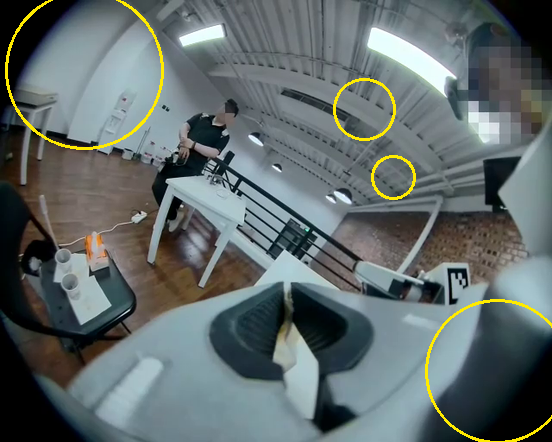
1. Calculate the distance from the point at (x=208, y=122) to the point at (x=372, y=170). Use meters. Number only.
3.55
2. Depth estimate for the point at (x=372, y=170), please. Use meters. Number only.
2.81
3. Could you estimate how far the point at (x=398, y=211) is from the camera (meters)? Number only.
2.45
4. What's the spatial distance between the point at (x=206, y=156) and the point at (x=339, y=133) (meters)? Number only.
2.16
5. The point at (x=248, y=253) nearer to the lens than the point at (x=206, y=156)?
no
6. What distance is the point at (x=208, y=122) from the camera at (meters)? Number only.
0.97
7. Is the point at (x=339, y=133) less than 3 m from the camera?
yes
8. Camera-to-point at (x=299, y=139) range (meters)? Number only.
3.19
